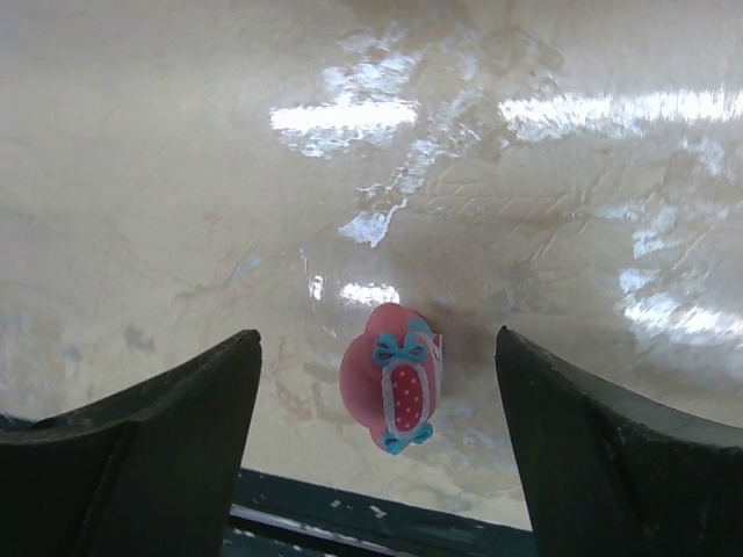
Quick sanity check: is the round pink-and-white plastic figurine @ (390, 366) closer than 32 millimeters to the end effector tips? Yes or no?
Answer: Yes.
